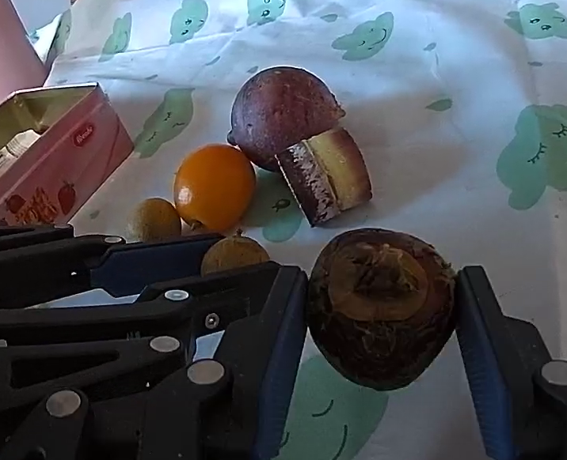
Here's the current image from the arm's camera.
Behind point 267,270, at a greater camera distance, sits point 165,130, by 14.5 centimeters.
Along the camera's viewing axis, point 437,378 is 13.6 centimeters out.
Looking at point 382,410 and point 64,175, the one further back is point 64,175.
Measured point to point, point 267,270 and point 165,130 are 17.9 centimeters apart.
